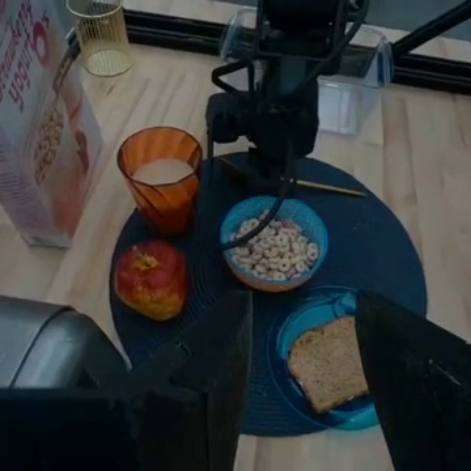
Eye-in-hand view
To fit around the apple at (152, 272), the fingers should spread 2.9 in.
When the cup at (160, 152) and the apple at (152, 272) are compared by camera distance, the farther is the cup.
